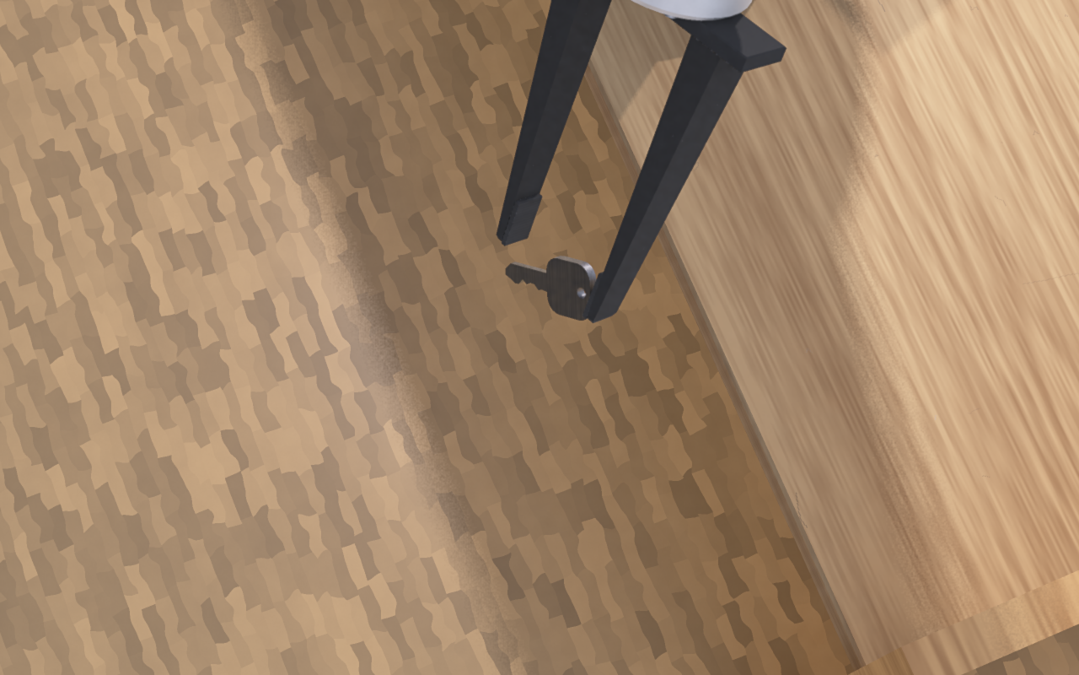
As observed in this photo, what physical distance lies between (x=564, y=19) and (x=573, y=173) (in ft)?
3.668

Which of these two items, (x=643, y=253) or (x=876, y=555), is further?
(x=876, y=555)

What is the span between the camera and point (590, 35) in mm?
684

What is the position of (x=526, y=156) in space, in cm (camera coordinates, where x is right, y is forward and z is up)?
(-0.5, 70.7, 6.4)

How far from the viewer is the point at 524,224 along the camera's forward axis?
72.9 cm

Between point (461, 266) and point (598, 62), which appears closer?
point (598, 62)

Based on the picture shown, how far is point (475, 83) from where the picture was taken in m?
1.812

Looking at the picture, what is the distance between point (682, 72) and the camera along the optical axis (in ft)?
2.110

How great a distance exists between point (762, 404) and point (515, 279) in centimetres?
31.6

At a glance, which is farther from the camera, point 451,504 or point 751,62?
point 451,504

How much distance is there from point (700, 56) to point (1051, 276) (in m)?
0.460

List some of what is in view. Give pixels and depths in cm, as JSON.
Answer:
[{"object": "key", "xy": [559, 283], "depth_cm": 72.1}]

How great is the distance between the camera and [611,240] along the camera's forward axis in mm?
1776

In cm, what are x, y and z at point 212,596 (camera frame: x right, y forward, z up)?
(-27.7, 170.3, -22.0)

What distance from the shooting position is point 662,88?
3.491 ft

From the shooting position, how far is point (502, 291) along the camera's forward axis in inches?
69.50

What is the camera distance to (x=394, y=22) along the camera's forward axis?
1826 mm

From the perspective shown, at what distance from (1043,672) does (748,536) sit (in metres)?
0.270
